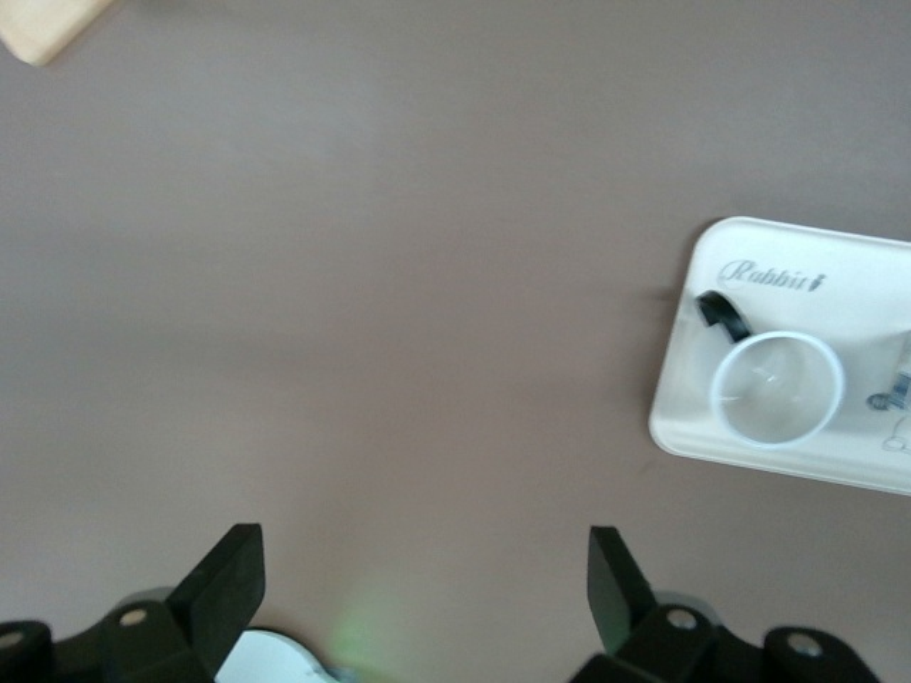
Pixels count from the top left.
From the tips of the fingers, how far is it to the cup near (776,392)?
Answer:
44.8 centimetres
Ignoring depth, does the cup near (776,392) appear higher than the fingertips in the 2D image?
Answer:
yes
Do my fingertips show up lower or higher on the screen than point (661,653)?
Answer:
higher
